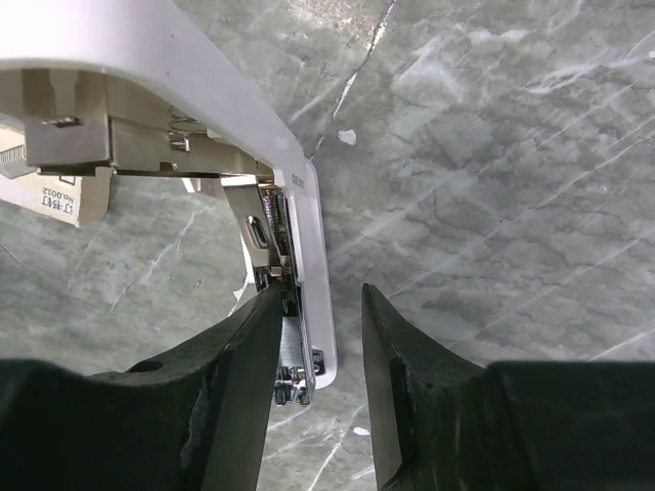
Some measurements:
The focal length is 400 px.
<question>Along the approach vector, what's the offset from the TCP to the small beige box at (74, 199)? Use centimeters.</question>
<answer>3.2 centimetres</answer>
<question>Please report the left/right offset of the small beige box at (74, 199) from the gripper. Use centimeters.</question>
<answer>9.8 centimetres to the left</answer>
<question>need to line the fingers up with the stapler at (154, 125), which way, left or right?</question>
<answer>Left</answer>
<question>Give the depth of the stapler at (154, 125) relative to the camera. Use centimeters.</question>
<answer>6.6 centimetres</answer>
